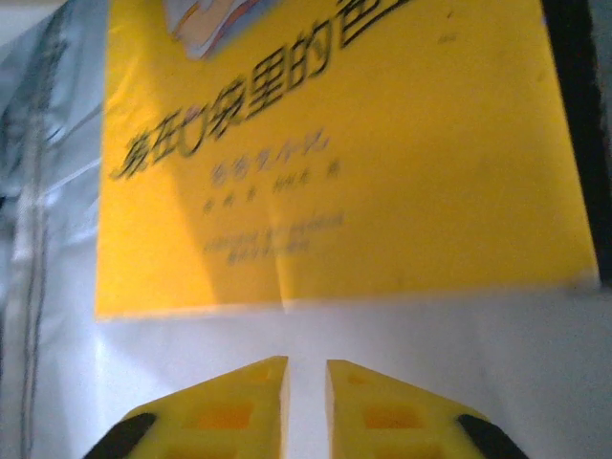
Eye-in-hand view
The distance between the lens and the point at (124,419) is 6.3 centimetres.
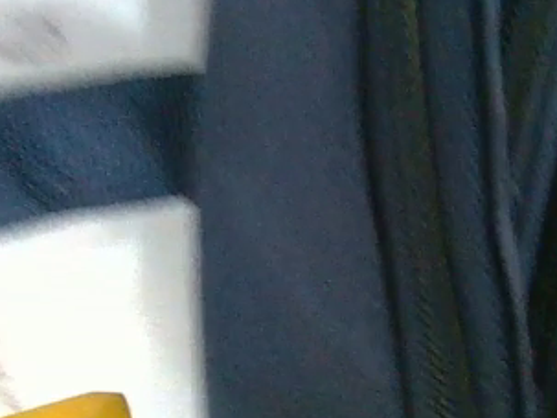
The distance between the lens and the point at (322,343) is 10.6 centimetres.
